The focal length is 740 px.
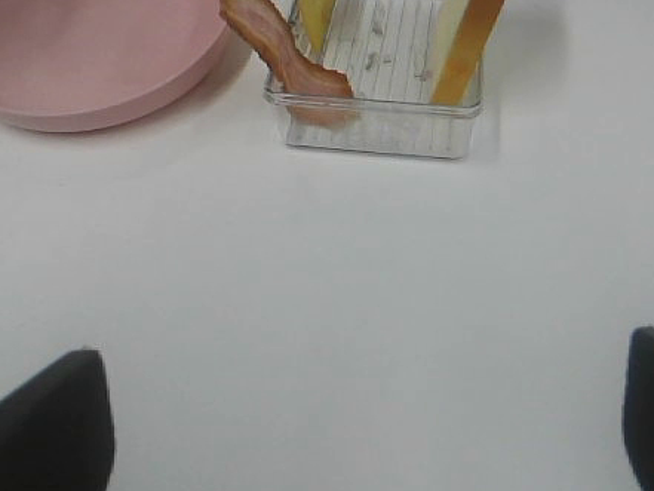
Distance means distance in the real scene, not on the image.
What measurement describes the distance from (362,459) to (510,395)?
80 millimetres

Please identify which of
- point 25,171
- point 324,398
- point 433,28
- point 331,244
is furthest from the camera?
point 433,28

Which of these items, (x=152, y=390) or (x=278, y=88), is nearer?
(x=152, y=390)

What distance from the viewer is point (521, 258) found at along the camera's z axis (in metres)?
0.418

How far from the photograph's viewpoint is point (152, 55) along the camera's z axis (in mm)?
535

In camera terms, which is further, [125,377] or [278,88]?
[278,88]

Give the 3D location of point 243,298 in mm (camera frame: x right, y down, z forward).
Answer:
(-46, 29, 414)

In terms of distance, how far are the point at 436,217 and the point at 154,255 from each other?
166mm

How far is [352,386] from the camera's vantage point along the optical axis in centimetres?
37.9

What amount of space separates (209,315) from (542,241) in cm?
19.2

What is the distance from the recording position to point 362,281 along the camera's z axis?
415 millimetres

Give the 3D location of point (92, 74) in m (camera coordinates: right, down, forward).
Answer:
(-0.165, -0.121, 0.526)

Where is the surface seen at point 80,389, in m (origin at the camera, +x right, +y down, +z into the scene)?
(-0.035, 0.020, 0.110)

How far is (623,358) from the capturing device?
37.8 cm

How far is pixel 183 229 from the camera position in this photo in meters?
0.445

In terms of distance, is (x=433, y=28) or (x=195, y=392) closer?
(x=195, y=392)

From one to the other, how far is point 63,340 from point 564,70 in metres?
0.367

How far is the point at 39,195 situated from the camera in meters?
0.468

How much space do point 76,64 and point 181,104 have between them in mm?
88

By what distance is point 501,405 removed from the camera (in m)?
0.367

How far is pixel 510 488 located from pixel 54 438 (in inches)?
11.15

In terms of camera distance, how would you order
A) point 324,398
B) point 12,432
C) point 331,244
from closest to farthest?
point 12,432 < point 324,398 < point 331,244

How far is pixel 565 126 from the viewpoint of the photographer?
18.79 inches
